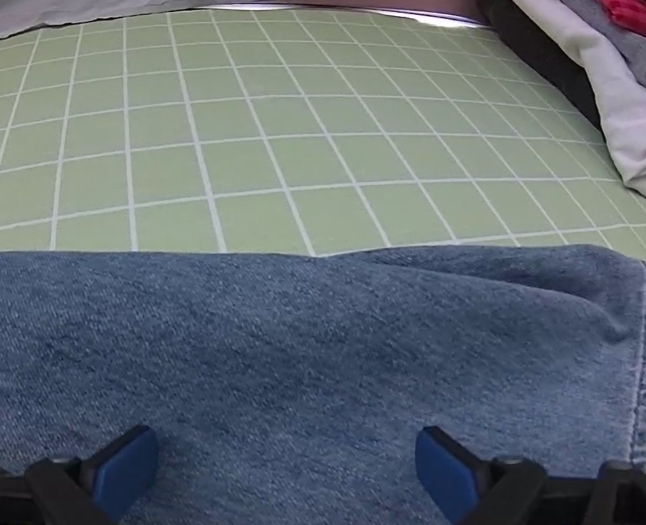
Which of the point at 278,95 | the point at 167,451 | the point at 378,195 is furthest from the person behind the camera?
the point at 278,95

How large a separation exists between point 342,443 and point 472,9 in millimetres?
515

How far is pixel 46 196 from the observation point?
229 millimetres

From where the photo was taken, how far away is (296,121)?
0.998ft

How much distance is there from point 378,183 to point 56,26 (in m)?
0.328

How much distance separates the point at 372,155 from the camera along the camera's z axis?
292 millimetres

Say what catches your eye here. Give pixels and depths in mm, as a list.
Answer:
- folded denim leg (280, 354): 163 mm

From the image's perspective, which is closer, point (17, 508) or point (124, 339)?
point (17, 508)

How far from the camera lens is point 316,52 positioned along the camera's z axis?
380 millimetres

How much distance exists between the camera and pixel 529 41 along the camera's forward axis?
449 mm

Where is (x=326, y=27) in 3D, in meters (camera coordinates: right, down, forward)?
(0.006, -0.214, 0.421)

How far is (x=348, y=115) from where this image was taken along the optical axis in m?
0.318

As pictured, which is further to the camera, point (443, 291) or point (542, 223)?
point (542, 223)

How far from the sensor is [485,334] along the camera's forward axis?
0.606 feet

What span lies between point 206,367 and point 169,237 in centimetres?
8.8

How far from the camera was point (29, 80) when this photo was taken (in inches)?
11.93

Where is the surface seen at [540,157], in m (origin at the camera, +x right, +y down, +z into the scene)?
(0.158, -0.078, 0.335)

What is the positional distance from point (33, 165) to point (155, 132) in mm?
74
